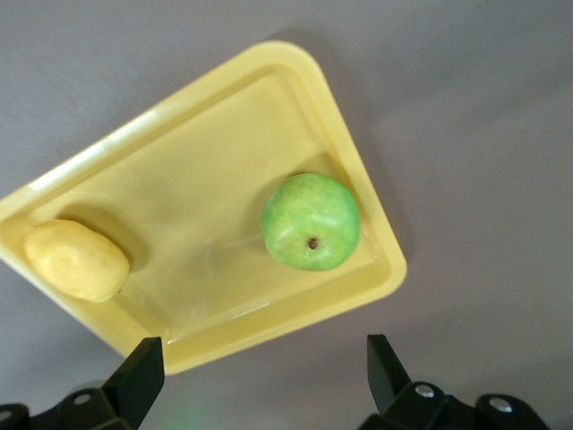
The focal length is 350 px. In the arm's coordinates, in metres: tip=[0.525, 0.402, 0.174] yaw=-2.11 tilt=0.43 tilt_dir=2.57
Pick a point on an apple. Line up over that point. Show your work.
Apple: pixel (311, 219)
Spot straight below the gripper: (275, 211)
Gap right in the picture ≈ 0.027 m
Gap up in the picture ≈ 0.000 m
Picture right, in the arm's axes = (cos(yaw), sin(yaw)) = (cos(-2.11), sin(-2.11)) = (-0.513, -0.858)
Picture up, in the arm's axes = (-sin(yaw), cos(yaw)) = (0.858, -0.513)
Move = gap right · picture right + gap up · picture up = 0.027 · (-0.513, -0.858) + 0.000 · (0.858, -0.513) = (-0.014, -0.023) m
New position = tip + move = (0.525, 0.402) + (-0.014, -0.023) = (0.511, 0.379) m
Distance to move = √((-0.014)² + (-0.023)²) = 0.027 m
Lined up already (within 0.02 m)? 0.027 ≥ 0.02, so no
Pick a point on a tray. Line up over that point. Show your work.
Tray: pixel (177, 185)
Spot straight below the gripper: (275, 211)
Gap right in the picture ≈ -0.092 m
Gap up in the picture ≈ -0.005 m (measured parallel to the ground, though from here the point appears above the landing spot)
Picture right, in the arm's axes = (cos(yaw), sin(yaw)) = (cos(-2.11), sin(-2.11)) = (-0.513, -0.858)
Picture up, in the arm's axes = (-sin(yaw), cos(yaw)) = (0.858, -0.513)
Move = gap right · picture right + gap up · picture up = -0.092 · (-0.513, -0.858) + (-0.005) · (0.858, -0.513) = (0.043, 0.082) m
New position = tip + move = (0.525, 0.402) + (0.043, 0.082) = (0.568, 0.484) m
Distance to move = √(0.043² + 0.082²) = 0.093 m
Lined up already (within 0.02 m)? 0.093 ≥ 0.02, so no
